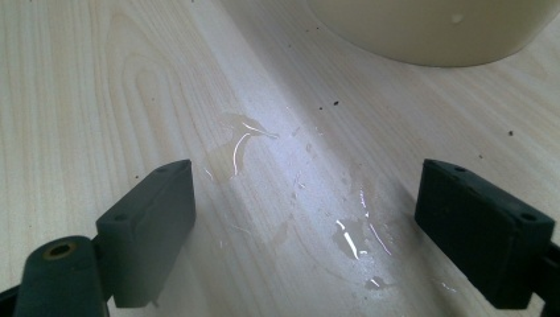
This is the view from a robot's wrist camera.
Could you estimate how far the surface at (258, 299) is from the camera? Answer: about 8.9 cm
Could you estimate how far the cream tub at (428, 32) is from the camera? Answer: about 12.3 cm
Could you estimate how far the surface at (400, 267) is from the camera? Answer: about 9.3 cm
